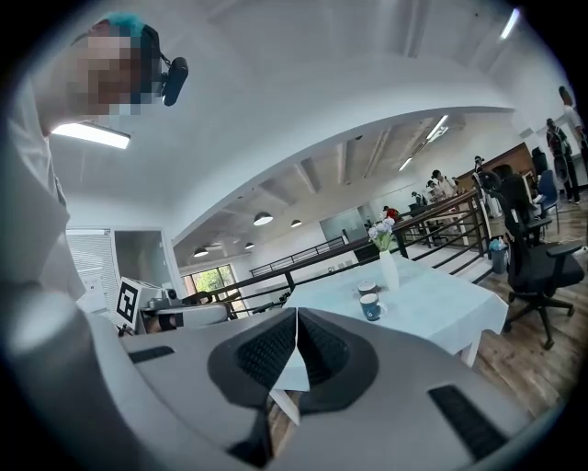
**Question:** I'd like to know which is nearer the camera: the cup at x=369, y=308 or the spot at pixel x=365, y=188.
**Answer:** the cup at x=369, y=308

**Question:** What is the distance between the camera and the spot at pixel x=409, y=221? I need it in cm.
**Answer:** 120.0 centimeters

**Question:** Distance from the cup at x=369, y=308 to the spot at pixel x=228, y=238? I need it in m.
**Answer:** 6.141 meters

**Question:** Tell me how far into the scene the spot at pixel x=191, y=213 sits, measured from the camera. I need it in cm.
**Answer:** 198.5 centimeters

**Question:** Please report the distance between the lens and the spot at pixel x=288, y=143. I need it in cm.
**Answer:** 150.1 centimeters

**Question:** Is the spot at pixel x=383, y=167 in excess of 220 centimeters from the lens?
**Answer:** yes

